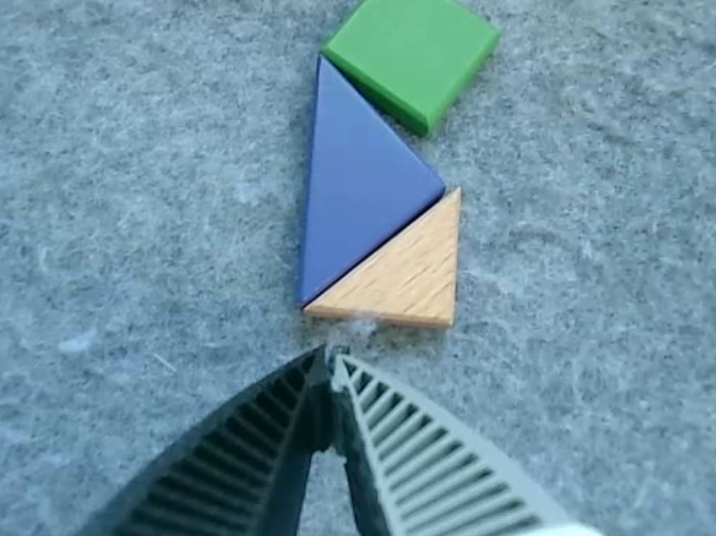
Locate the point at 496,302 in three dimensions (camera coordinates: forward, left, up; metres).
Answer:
(0.161, -0.034, -0.008)

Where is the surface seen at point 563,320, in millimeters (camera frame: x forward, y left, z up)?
(164, -51, -13)

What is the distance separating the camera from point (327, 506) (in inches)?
5.87

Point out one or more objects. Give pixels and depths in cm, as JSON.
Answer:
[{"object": "tan wooden triangle", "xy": [408, 278], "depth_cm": 15.4}, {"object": "green square", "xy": [411, 44], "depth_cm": 16.8}, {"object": "dark blue triangle", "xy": [355, 189], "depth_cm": 15.9}]

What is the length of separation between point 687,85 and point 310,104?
4.14 inches

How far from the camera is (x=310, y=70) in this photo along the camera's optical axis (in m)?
0.172

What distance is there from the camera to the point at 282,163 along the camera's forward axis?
16.5cm

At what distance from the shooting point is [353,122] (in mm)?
163

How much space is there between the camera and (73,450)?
0.145 metres

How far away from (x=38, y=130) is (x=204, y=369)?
70 mm

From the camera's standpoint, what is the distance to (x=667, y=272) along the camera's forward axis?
0.172 meters

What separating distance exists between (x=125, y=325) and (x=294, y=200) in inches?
1.97

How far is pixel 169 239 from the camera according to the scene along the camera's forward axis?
0.157 m

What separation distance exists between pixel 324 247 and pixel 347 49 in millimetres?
52

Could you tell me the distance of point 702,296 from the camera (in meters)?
0.168
